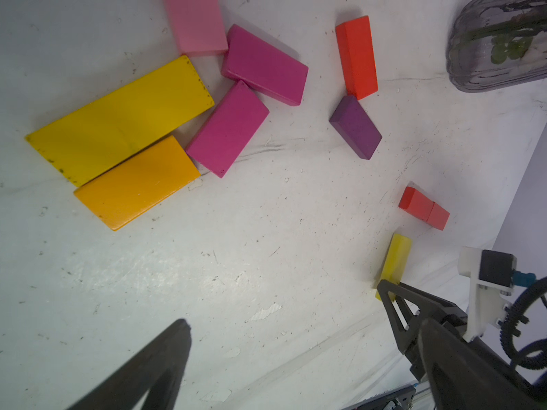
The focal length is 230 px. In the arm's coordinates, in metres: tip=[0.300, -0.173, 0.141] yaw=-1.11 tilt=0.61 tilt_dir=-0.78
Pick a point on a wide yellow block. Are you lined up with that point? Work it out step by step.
Wide yellow block: at (119, 117)
Where the gripper would land if lowered vertically: (227, 231)
Error right in the picture ≈ -0.055 m
Error up in the picture ≈ 0.082 m
Picture right, in the arm's axes = (cos(yaw), sin(yaw)) = (cos(-1.11), sin(-1.11)) = (0.445, -0.896)
Picture up, in the arm's axes = (-sin(yaw), cos(yaw)) = (0.896, 0.445)
Move = error right × picture right + error up × picture up = -0.055 × (0.445, -0.896) + 0.082 × (0.896, 0.445) = (0.049, 0.086) m
Target = tip + move = (0.300, -0.173) + (0.049, 0.086) = (0.349, -0.087) m
Length of the move = √(0.049² + 0.086²) = 0.099 m
Lined up (within 0.02 m)? 0.099 ≥ 0.02, so no
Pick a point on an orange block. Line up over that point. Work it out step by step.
Orange block: at (136, 181)
Where the gripper would land if lowered vertically: (227, 231)
Error right in the picture ≈ -0.053 m
Error up in the picture ≈ 0.048 m
Picture right, in the arm's axes = (cos(yaw), sin(yaw)) = (cos(-1.11), sin(-1.11)) = (0.445, -0.896)
Picture up, in the arm's axes = (-sin(yaw), cos(yaw)) = (0.896, 0.445)
Move = error right × picture right + error up × picture up = -0.053 × (0.445, -0.896) + 0.048 × (0.896, 0.445) = (0.019, 0.069) m
Target = tip + move = (0.300, -0.173) + (0.019, 0.069) = (0.319, -0.104) m
Length of the move = √(0.019² + 0.069²) = 0.072 m
Lined up before moving (within 0.02 m)? 0.072 ≥ 0.02, so no
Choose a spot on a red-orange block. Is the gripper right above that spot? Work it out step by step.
Red-orange block: at (357, 56)
Where the gripper would land if lowered vertically: (227, 231)
Error right in the picture ≈ 0.120 m
Error up in the picture ≈ 0.134 m
Picture right, in the arm's axes = (cos(yaw), sin(yaw)) = (cos(-1.11), sin(-1.11)) = (0.445, -0.896)
Picture up, in the arm's axes = (-sin(yaw), cos(yaw)) = (0.896, 0.445)
Move = error right × picture right + error up × picture up = 0.120 × (0.445, -0.896) + 0.134 × (0.896, 0.445) = (0.173, -0.048) m
Target = tip + move = (0.300, -0.173) + (0.173, -0.048) = (0.473, -0.221) m
Length of the move = √(0.173² + (-0.048)²) = 0.180 m
Lined up (within 0.02 m)? 0.180 ≥ 0.02, so no
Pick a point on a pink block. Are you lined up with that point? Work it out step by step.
Pink block: at (197, 25)
Where the gripper would land if lowered vertically: (227, 231)
Error right in the picture ≈ -0.009 m
Error up in the picture ≈ 0.132 m
Picture right, in the arm's axes = (cos(yaw), sin(yaw)) = (cos(-1.11), sin(-1.11)) = (0.445, -0.896)
Picture up, in the arm's axes = (-sin(yaw), cos(yaw)) = (0.896, 0.445)
Move = error right × picture right + error up × picture up = -0.009 × (0.445, -0.896) + 0.132 × (0.896, 0.445) = (0.114, 0.067) m
Target = tip + move = (0.300, -0.173) + (0.114, 0.067) = (0.414, -0.106) m
Length of the move = √(0.114² + 0.067²) = 0.132 m
Lined up (within 0.02 m)? 0.132 ≥ 0.02, so no
